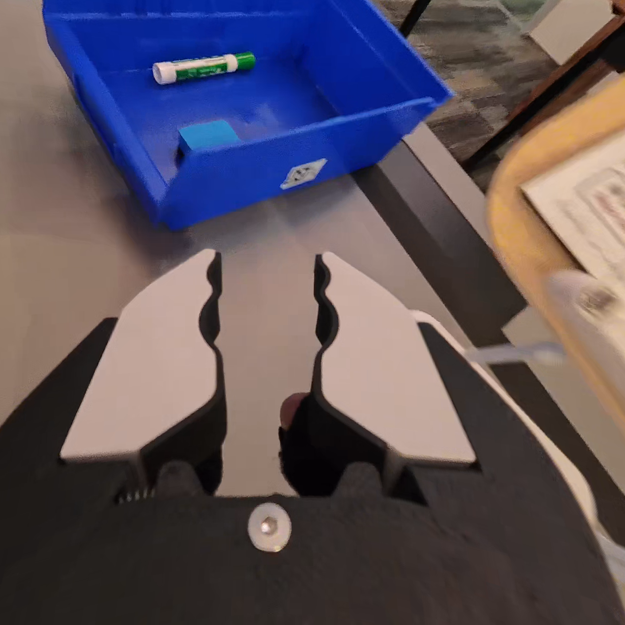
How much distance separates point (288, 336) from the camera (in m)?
0.291

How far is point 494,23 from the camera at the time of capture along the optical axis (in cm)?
296.0

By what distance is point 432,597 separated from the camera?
1.95 inches

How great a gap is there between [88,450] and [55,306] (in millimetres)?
212

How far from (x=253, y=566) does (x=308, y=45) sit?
20.13 inches

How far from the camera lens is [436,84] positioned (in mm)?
341

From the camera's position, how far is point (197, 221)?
280 millimetres

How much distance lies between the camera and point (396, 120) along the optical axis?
315mm

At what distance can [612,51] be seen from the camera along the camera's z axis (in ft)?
3.694

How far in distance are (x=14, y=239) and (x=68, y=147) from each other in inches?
3.75

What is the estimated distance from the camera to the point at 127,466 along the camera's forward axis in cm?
6.1

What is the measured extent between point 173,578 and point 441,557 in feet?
0.114

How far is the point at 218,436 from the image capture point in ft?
0.253

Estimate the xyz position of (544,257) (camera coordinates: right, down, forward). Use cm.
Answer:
(10.3, -2.7, 17.5)

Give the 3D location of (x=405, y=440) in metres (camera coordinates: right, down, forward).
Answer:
(0.016, 0.023, 0.071)

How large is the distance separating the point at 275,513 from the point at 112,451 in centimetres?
3.1

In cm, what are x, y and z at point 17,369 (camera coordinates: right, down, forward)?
(-18.1, 3.4, 20.2)
